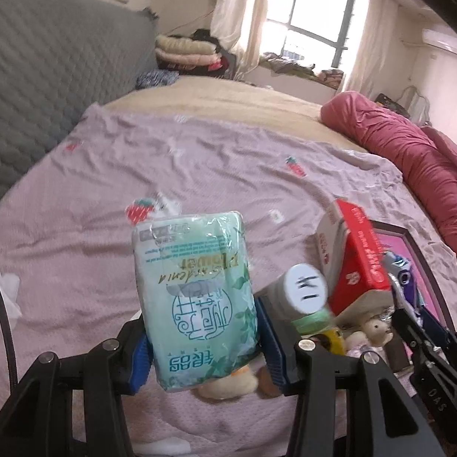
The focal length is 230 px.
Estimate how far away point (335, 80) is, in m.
2.10
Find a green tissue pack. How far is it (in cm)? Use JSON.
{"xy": [194, 299], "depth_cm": 9.0}
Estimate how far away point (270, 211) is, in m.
0.41
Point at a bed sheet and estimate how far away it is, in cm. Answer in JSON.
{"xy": [64, 211], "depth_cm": 32.3}
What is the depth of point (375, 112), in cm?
81.1
